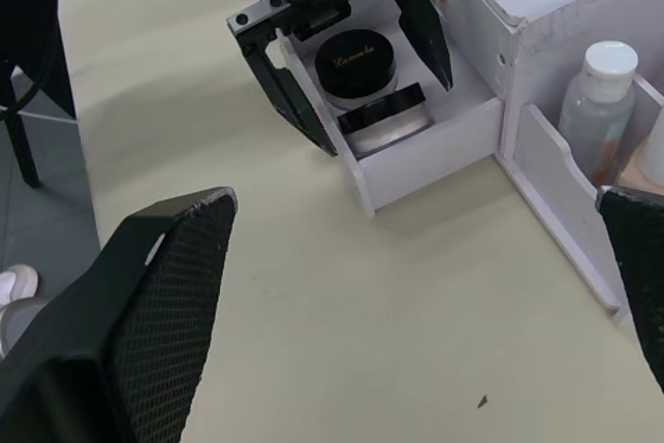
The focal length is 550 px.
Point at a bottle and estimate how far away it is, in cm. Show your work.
Pixel: (597, 107)
Edge pixels: (566, 97), (627, 121)
Size in pixels = sqrt((627 - 566)^2 + (121 - 97)^2) = 66 px
Actual size ≈ 3.1 cm
Depth = focal length * actual size / size in pixels = 550 * 3.1 / 66 = 25.8 cm
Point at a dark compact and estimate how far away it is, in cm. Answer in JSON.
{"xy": [396, 116], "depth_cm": 31.5}
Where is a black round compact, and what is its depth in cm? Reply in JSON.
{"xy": [357, 60], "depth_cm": 35.3}
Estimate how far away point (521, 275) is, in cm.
30.6
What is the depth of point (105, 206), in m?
0.359
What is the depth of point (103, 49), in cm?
45.5
